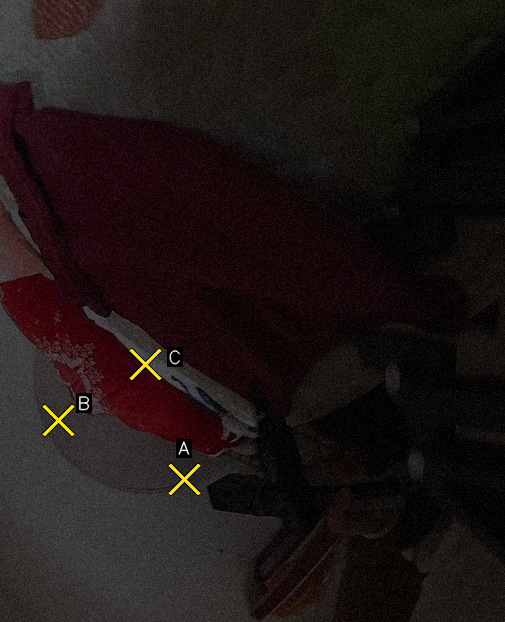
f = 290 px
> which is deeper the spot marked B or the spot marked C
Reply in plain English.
That's the spot marked B.
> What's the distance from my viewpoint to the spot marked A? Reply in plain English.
The spot marked A sits about 129.8 cm away.
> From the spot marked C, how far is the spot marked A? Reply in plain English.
I get 99.5 cm.
